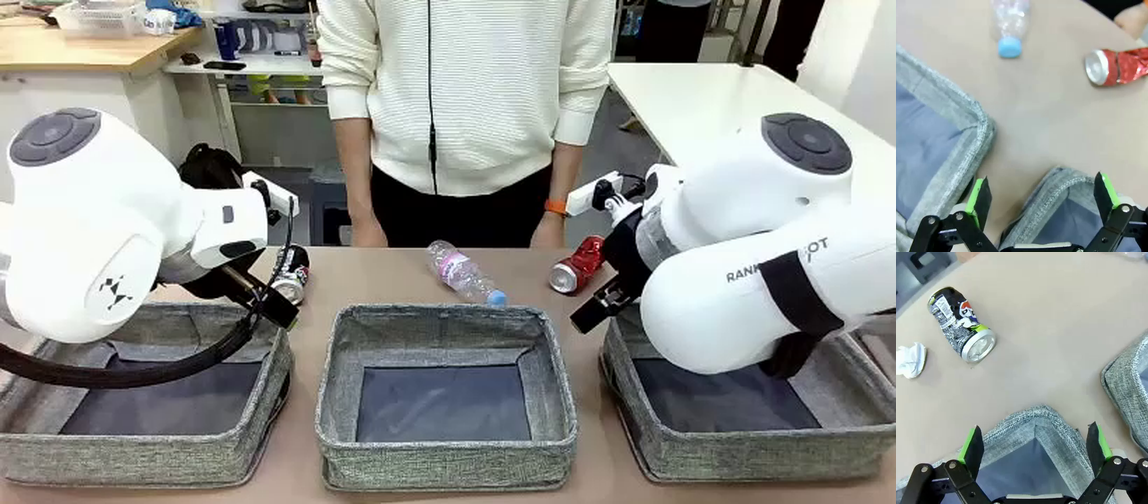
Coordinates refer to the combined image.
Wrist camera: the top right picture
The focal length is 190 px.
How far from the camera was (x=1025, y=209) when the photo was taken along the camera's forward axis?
0.221 metres

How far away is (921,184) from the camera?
22.7 cm

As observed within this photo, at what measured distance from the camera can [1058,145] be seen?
253mm

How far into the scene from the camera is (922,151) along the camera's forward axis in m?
0.234

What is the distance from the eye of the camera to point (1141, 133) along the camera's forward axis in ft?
0.870

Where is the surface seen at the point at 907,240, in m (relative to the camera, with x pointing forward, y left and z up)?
(0.187, 0.153, -0.147)

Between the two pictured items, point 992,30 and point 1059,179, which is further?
point 992,30

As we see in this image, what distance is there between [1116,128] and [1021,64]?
16.8cm

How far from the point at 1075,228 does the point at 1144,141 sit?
17.3 cm

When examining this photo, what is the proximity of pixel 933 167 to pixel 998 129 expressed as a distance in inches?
3.93

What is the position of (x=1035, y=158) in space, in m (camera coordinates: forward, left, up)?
(0.248, -0.018, -0.043)

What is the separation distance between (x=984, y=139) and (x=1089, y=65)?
0.195 metres

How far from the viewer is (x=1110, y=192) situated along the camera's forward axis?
10.3 centimetres

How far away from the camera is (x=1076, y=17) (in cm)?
28.7

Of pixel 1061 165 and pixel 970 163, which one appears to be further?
pixel 1061 165

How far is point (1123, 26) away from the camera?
0.373 metres

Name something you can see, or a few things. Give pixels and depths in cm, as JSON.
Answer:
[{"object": "bottle", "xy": [1008, 20], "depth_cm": 25.5}, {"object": "red can", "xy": [1124, 65], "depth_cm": 23.5}]

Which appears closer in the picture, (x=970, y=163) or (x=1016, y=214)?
(x=970, y=163)
